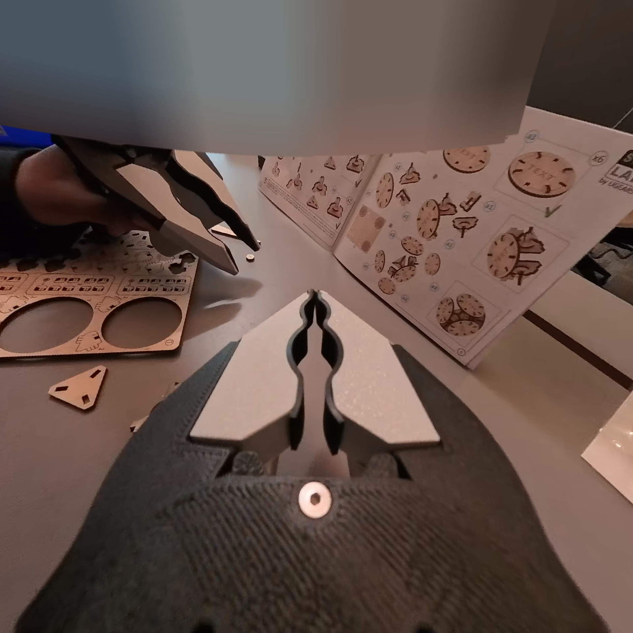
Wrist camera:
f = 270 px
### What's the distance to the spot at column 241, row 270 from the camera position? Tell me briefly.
Maybe 26.7 centimeters.

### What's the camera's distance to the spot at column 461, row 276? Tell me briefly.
Around 21.8 centimeters.

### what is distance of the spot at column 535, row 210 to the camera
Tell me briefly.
Its depth is about 18.1 centimeters.

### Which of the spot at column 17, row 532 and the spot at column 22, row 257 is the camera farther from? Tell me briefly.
The spot at column 22, row 257 is the more distant one.

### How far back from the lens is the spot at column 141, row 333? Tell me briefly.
20.1 centimeters or so.

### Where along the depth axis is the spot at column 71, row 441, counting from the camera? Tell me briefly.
14.8 centimeters.

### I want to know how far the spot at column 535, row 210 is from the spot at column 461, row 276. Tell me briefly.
Around 6.2 centimeters, point to point.

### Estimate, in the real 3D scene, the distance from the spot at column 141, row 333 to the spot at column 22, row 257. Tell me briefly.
They're about 13.8 centimeters apart.

